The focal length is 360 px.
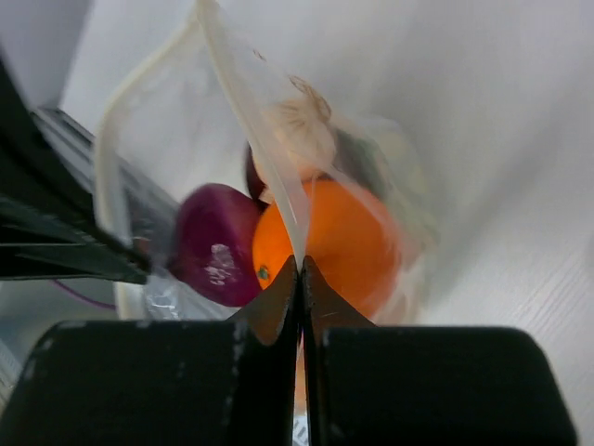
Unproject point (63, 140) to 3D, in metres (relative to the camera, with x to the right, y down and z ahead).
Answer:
(-0.391, -0.125, 0.586)

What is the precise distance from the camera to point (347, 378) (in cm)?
3.8

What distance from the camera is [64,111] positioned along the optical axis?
591 millimetres

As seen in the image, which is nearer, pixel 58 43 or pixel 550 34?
pixel 550 34

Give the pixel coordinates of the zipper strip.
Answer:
[104,176]

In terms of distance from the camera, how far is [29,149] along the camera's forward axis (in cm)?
15.5

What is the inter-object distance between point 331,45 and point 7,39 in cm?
51.4

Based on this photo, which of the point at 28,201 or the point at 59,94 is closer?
the point at 28,201

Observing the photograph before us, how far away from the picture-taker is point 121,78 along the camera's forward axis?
51.9 cm

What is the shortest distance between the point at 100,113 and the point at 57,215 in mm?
458

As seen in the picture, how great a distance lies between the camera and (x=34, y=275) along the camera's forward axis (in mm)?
183

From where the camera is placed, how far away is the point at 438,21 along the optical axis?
1.061ft

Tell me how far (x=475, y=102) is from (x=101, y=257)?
319 mm

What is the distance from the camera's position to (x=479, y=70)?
0.308 m

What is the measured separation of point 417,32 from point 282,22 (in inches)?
6.16

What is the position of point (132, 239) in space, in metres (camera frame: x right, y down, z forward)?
(-0.090, 0.013, 0.192)

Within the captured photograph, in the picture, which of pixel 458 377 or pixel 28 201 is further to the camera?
pixel 28 201

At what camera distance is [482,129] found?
309 mm
